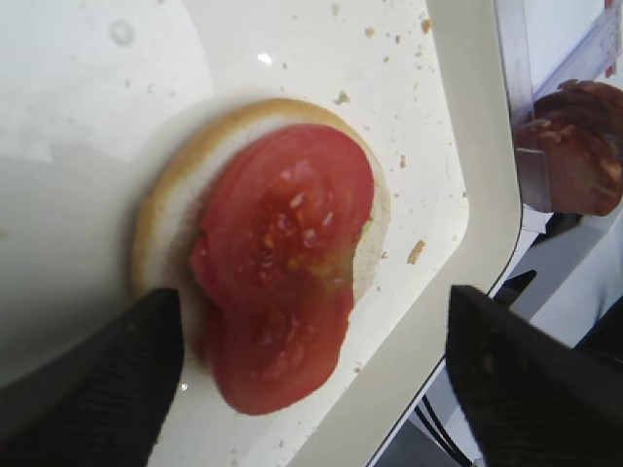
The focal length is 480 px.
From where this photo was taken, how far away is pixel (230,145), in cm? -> ~12.6 centimeters.
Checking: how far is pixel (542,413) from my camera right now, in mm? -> ~76 millimeters.
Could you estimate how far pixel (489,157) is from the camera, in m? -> ~0.227 meters.
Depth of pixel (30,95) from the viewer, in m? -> ~0.107 meters.
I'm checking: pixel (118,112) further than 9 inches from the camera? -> No.
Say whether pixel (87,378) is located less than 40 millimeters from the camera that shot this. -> No.
